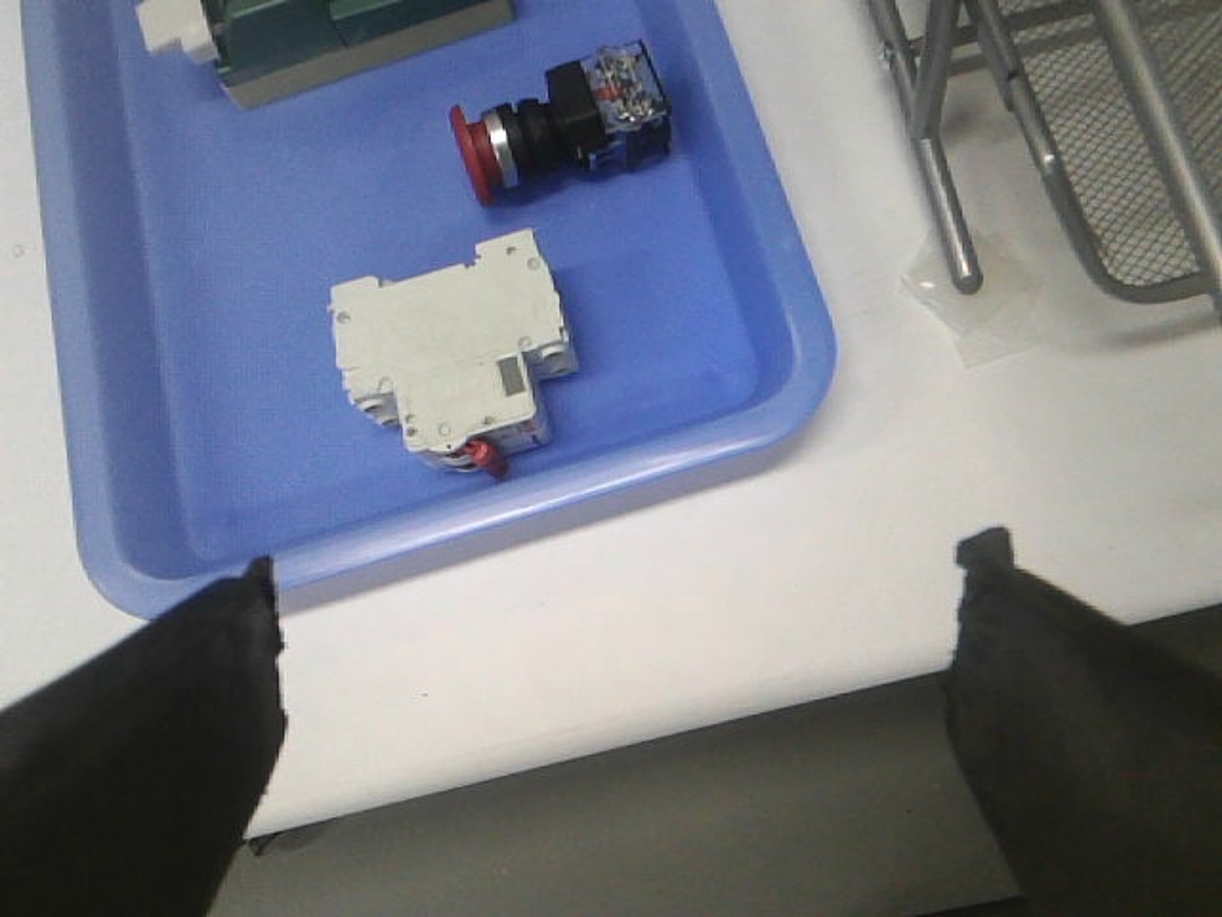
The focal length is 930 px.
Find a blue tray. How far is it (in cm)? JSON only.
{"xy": [205, 220], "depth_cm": 37.4}
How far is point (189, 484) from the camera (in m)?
0.344
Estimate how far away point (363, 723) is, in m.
0.318
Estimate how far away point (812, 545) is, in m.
0.319
